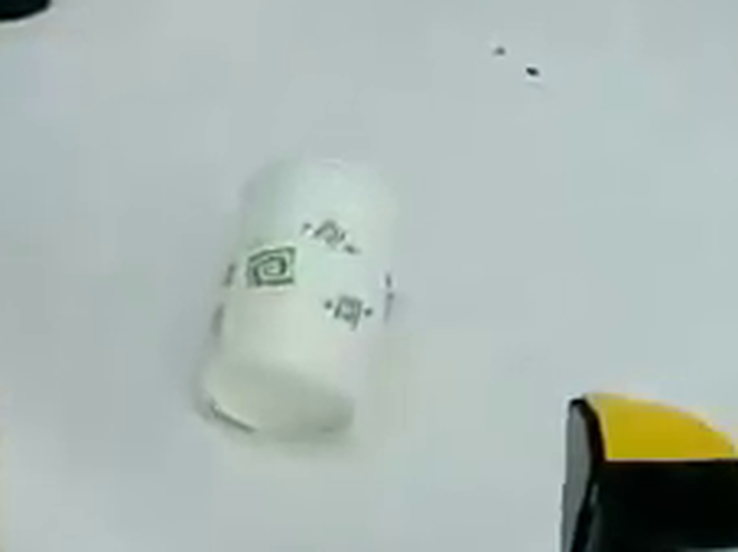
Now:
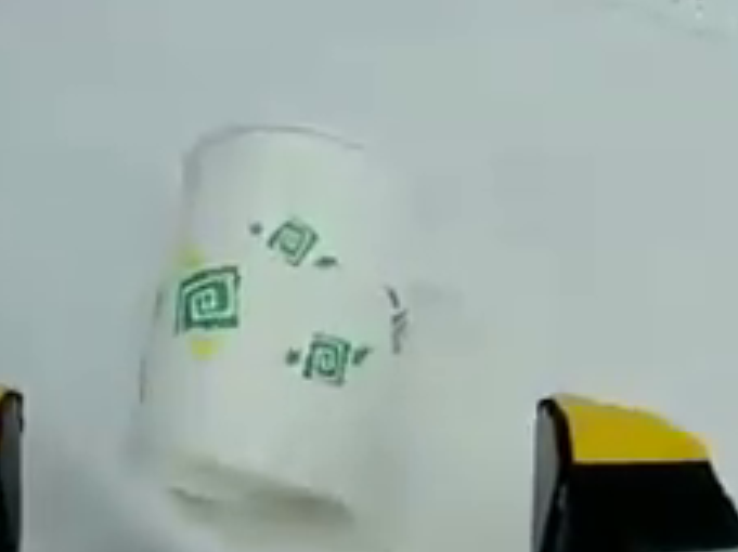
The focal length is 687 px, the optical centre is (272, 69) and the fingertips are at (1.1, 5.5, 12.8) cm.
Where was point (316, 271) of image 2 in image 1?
[344, 256]
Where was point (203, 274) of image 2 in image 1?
[268, 251]
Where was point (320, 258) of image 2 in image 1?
[346, 247]
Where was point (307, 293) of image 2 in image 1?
[338, 269]
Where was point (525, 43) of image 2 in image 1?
[514, 122]
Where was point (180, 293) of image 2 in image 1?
[249, 264]
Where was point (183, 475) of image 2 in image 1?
[234, 402]
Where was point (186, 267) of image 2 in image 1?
[254, 247]
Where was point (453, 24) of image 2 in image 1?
[451, 103]
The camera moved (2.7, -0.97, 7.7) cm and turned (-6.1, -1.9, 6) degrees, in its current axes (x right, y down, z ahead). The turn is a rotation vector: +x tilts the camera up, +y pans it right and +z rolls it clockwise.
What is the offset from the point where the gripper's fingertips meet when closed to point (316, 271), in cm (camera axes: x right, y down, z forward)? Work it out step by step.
Same point in image 1: (344, 256)
Lens distortion: small
With the camera's turn undone = (344, 256) rotated by (6.1, 1.9, -6) degrees = (380, 171)
Parallax in y = 171 - 271 = -100 px
Pixels from centre = 171 - 69 = 102 px
Depth = (focal length · move down - pixels from centre · move ahead) / parallax = (687 · (-0.97) - 102 · 7.7) / (-100) = (-666.39 - 785.4) / (-100) = -1451.79 / (-100) = 14.5 cm
Right of the camera ≈ 1.0 cm
Down from the camera ≈ 4.4 cm
Offset = (right, down, depth) - fingertips = (1.0, 4.4, 14.5) - (1.1, 5.5, 12.8) = (-0.1, -1.1, 1.7) cm
Would the fingertips close on that exact spot? no
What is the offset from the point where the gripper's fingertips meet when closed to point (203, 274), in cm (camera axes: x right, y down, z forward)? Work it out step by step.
Same point in image 1: (268, 251)
Lens distortion: small
With the camera's turn undone = (268, 251) rotated by (6.1, 1.9, -6) degrees = (305, 173)
Parallax in x = 305 - 203 = 102 px
Pixels from centre = 305 - 272 = 33 px
Depth = (focal length · move right - pixels from centre · move ahead) / parallax = (687 · 2.7 - 33 · 7.7) / 102 = (1854.9 - 254.1) / 102 = 1600.8 / 102 = 15.7 cm
Right of the camera ≈ -1.6 cm
Down from the camera ≈ 4.9 cm
Offset = (right, down, depth) - fingertips = (-1.6, 4.9, 15.7) - (1.1, 5.5, 12.8) = (-2.7, -0.6, 2.9) cm
Would the fingertips close on that exact spot? no
